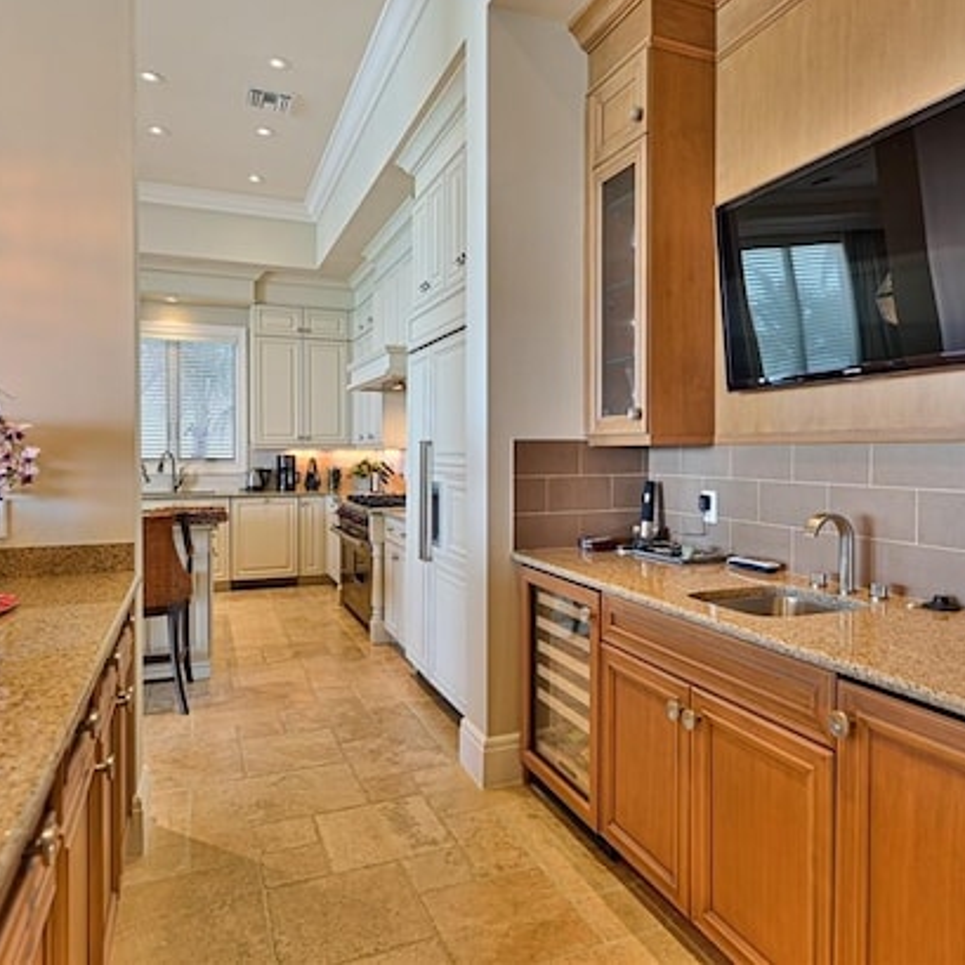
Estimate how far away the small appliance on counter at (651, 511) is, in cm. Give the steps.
Edges: (650, 479), (650, 543)
True size ≈ 26.0 cm
Size in pixels = 543 − 479 = 64 px
Focal length ≈ 750 px
Depth = focal length × true size / size in pixels = 750 × 26.0 / 64 = 304.7 cm
